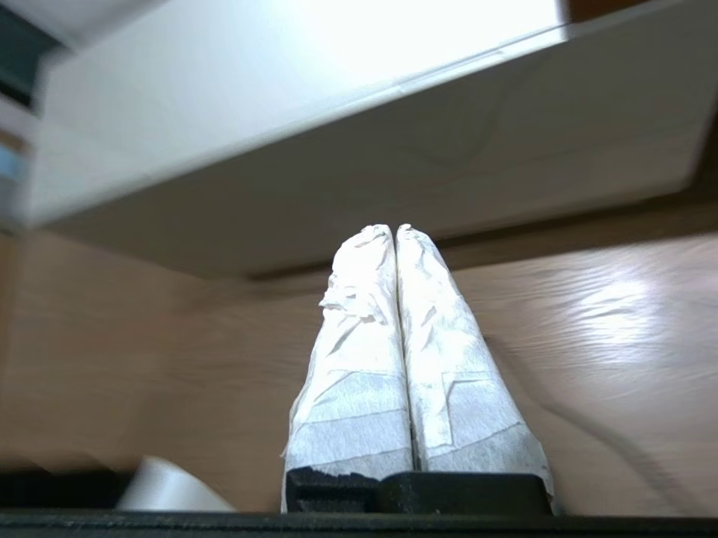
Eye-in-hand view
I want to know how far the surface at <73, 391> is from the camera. It's roughly 161.3 centimetres from the lens.
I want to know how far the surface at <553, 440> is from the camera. It's roughly 92.4 centimetres from the lens.
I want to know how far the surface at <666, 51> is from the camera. It's roughly 51.3 centimetres from the lens.
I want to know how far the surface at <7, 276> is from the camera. It's roughly 193.3 centimetres from the lens.
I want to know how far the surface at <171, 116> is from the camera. It's roughly 74.8 centimetres from the lens.
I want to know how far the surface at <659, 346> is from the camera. It's roughly 88.6 centimetres from the lens.
